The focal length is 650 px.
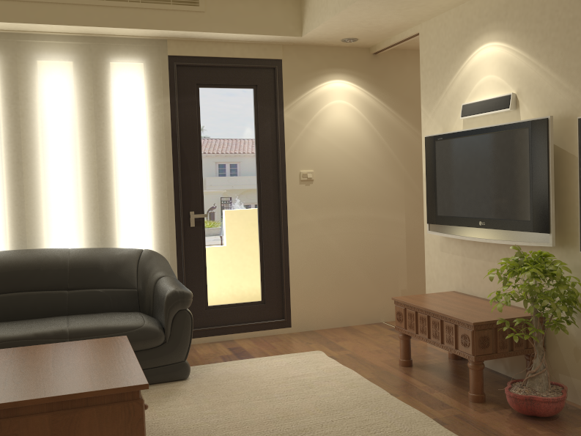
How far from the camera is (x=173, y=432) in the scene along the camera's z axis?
3.59m

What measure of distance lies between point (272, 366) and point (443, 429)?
5.40ft

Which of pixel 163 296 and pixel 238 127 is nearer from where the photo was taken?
pixel 163 296

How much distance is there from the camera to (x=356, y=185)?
6082 millimetres

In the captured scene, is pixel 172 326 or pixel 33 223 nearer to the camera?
pixel 172 326

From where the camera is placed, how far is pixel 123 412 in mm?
2880

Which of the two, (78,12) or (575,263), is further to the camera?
(78,12)

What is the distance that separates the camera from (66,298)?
4819mm

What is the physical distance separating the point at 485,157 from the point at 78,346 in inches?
110

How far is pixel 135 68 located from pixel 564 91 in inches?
131

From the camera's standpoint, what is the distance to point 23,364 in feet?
10.8

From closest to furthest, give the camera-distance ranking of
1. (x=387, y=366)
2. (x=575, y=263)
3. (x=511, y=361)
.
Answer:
(x=575, y=263)
(x=511, y=361)
(x=387, y=366)

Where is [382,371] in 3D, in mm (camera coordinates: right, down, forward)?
(656, 1087, 4609)

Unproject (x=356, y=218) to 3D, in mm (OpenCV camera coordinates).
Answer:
(620, 0, 6094)

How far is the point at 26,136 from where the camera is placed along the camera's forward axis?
16.8 feet

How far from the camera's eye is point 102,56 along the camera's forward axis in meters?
5.27

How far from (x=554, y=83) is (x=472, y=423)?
202 cm

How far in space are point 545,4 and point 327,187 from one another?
262 centimetres

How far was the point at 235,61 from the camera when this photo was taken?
5658mm

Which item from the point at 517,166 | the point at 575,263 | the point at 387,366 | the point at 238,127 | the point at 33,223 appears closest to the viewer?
the point at 575,263

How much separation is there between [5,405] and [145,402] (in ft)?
4.89

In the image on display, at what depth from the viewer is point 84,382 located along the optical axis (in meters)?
2.96

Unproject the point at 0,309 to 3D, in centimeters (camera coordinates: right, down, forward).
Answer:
(-207, 65, 467)
